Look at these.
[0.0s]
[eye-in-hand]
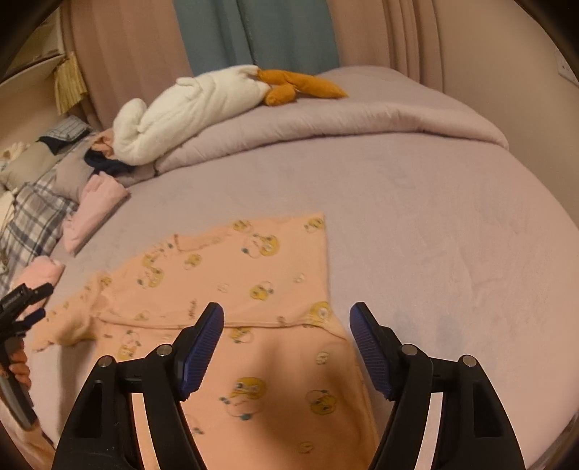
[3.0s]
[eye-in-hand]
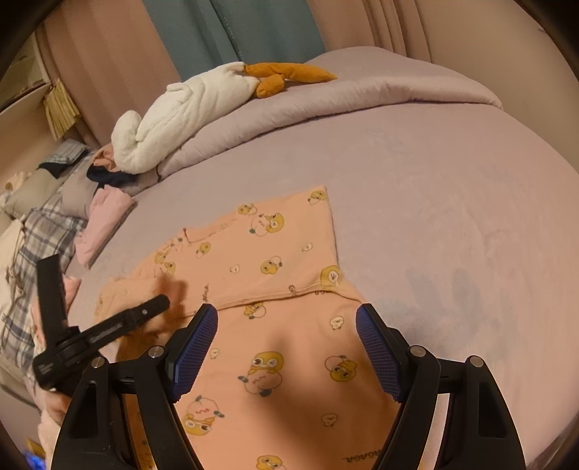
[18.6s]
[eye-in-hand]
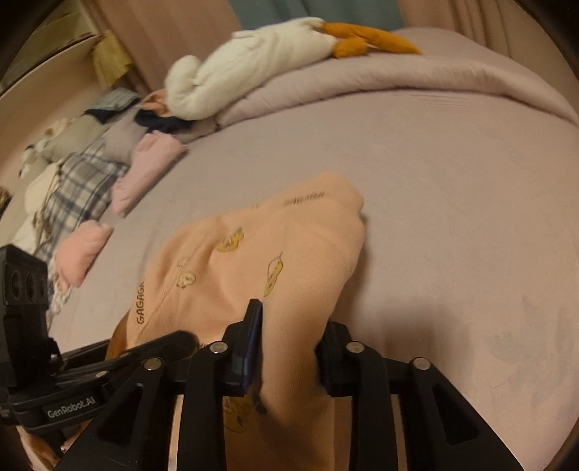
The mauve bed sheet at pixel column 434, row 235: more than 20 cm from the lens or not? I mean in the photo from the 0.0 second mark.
yes
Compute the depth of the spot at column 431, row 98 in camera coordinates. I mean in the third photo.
I'd estimate 29.2 cm.
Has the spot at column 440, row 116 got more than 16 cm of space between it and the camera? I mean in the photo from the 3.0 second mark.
yes
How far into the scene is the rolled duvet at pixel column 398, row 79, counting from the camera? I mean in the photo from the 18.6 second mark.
Depth: 32.0 cm.
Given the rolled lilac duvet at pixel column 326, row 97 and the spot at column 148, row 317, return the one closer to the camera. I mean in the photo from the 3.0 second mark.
Going with the spot at column 148, row 317.
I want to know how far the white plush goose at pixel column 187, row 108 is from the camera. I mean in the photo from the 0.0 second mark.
Looks like 47.0 cm.
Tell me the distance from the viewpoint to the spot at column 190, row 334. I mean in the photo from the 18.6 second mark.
Maybe 12.5 cm.
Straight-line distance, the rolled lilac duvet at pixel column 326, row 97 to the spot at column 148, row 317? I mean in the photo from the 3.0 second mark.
I'd say 54.4 cm.
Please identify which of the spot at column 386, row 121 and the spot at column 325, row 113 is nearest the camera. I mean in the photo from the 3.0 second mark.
Going with the spot at column 386, row 121.
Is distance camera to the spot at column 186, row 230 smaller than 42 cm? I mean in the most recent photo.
yes
